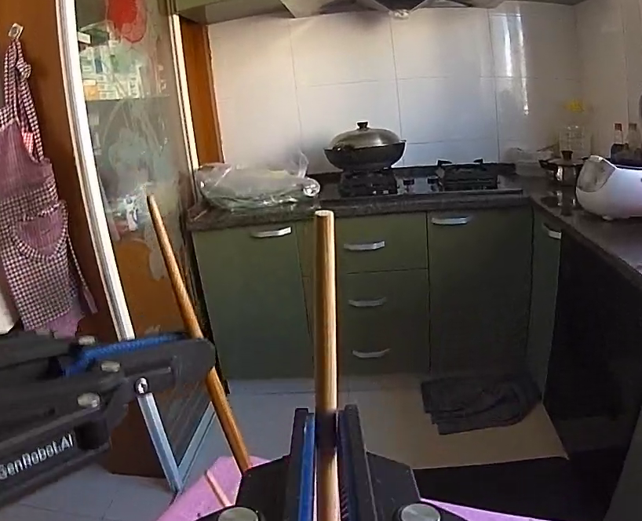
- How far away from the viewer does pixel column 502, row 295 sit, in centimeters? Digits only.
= 174.3
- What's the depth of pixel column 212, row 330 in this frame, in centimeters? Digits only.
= 190.9
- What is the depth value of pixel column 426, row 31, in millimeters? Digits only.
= 1969
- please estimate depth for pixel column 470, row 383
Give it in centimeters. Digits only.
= 188.2
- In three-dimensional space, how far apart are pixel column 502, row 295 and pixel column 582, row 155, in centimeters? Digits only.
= 72.7
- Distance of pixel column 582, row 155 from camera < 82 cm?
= no
